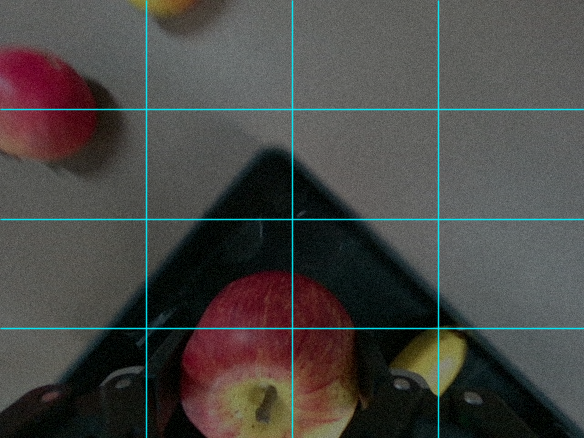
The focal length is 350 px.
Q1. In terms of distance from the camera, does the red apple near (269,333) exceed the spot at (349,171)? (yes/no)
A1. no

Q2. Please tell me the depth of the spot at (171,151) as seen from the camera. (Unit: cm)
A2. 29.6 centimeters

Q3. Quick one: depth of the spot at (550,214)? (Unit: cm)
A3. 26.4 centimeters

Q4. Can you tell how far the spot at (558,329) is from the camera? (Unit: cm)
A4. 27.6 centimeters

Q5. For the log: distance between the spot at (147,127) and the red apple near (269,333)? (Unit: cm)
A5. 23.9 centimeters

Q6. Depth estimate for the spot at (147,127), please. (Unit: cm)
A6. 29.6 centimeters

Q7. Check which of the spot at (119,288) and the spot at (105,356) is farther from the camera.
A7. the spot at (119,288)

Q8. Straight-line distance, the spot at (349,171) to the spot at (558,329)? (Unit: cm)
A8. 20.7 centimeters

